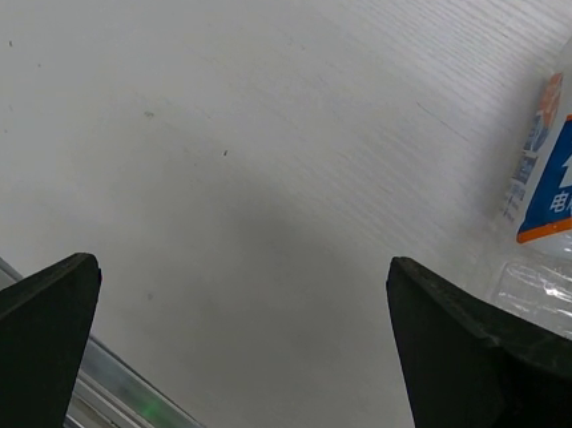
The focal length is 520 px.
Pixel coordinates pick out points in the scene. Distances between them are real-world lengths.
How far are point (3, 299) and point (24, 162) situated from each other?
22.9 cm

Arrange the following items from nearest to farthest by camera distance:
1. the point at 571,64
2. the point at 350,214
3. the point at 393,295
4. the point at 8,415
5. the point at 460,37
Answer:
the point at 8,415
the point at 393,295
the point at 571,64
the point at 460,37
the point at 350,214

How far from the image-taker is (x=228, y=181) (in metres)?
0.283

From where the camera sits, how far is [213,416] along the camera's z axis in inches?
12.15

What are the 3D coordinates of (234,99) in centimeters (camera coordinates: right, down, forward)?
(-2.7, -6.1, 27.4)

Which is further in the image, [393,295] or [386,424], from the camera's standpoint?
[386,424]

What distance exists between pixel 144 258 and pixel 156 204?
0.034 meters

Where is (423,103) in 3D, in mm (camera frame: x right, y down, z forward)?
(67, -54, 257)

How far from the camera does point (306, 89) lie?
10.49 inches

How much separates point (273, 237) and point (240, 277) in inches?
1.19

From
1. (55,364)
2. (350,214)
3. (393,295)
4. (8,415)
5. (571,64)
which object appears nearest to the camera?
(8,415)

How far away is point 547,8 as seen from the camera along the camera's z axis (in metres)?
0.240

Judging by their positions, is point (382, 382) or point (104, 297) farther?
point (104, 297)

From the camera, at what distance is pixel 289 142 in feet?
0.895

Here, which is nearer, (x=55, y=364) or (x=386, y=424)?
(x=55, y=364)

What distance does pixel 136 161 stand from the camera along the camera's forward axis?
29.1 centimetres

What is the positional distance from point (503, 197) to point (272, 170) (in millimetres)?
115

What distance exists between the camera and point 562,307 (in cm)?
24.7

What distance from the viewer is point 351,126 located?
265mm

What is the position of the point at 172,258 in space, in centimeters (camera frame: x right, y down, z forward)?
(-6.5, 2.5, 29.7)

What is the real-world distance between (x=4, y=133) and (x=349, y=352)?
0.239 m

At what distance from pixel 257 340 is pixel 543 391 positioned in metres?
0.236

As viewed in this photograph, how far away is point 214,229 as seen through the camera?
28.9 centimetres
